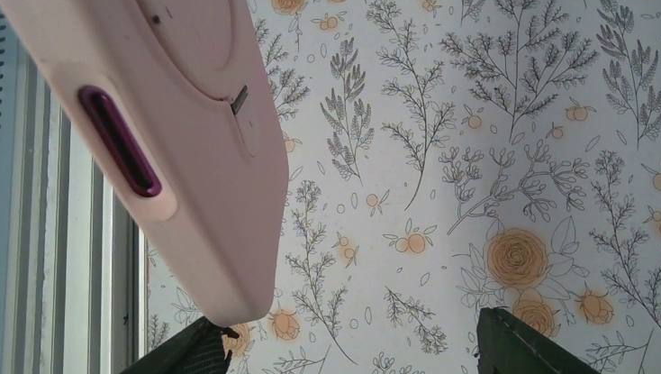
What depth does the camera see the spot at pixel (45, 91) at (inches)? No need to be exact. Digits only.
13

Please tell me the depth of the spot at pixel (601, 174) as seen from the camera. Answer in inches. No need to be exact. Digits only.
10

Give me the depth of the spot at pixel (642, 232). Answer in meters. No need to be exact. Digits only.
0.24

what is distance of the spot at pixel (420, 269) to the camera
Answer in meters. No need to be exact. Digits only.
0.26

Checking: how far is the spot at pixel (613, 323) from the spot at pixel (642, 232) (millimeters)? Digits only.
61

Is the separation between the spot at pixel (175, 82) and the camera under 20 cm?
Yes

